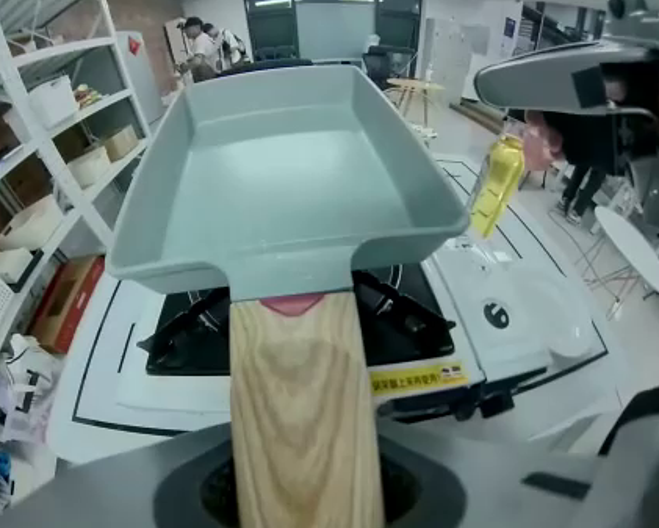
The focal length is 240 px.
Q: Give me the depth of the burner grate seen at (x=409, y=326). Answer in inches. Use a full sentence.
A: Looking through the camera, the burner grate seen at (x=409, y=326) is about 6.3 inches away.
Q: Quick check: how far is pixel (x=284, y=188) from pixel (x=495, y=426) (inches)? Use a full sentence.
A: distance from pixel (x=284, y=188) to pixel (x=495, y=426) is roughly 11.5 inches
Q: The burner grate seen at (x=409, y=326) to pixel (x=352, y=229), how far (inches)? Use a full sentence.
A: The burner grate seen at (x=409, y=326) and pixel (x=352, y=229) are 3.2 inches apart.
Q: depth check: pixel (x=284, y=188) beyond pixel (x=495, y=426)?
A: no
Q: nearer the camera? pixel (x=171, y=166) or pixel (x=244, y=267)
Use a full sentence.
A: From the camera's viewpoint, the closer of pixel (x=171, y=166) and pixel (x=244, y=267) is pixel (x=244, y=267).
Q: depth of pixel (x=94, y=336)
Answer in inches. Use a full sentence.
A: Relative to the camera, pixel (x=94, y=336) sits at a depth of 8.6 inches.
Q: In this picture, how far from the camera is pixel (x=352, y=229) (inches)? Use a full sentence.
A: The distance between the camera and pixel (x=352, y=229) comes out to 4.9 inches.
